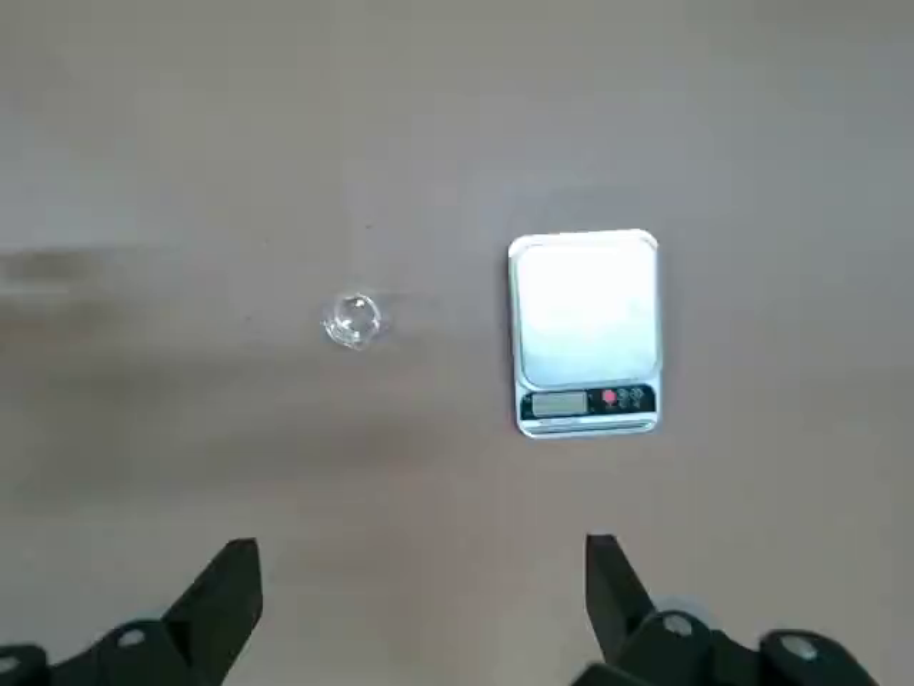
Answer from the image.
Q: what's the in-plane offset to the white electronic scale at (584, 329) from the tool tip's line
Reply in plain English.
A: Jog 12.9 centimetres right and 2.6 centimetres up.
Q: how far till the fingertips are even with the white electronic scale at (584, 329)
Reply in plain English.
A: 38.8 centimetres forward.
Q: how much do i slide the jaws over and up or down so they're lined up on the measuring cup at (353, 319)
Reply in plain English.
A: Approximately 10.1 centimetres left and 3.3 centimetres up.
Q: Quick one: depth of the measuring cup at (353, 319)? Reply in plain English.
A: 56.7 centimetres, roughly.
